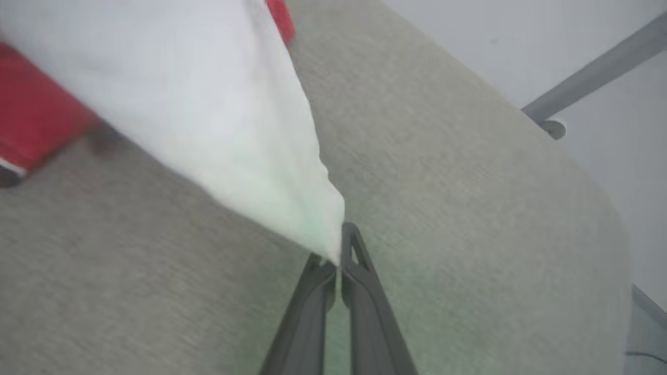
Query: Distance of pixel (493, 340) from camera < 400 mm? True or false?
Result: true
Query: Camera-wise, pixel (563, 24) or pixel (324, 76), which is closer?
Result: pixel (324, 76)
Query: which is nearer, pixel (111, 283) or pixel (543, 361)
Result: pixel (111, 283)
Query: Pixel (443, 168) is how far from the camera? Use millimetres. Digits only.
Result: 195
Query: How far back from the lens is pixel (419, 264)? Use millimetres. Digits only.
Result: 169
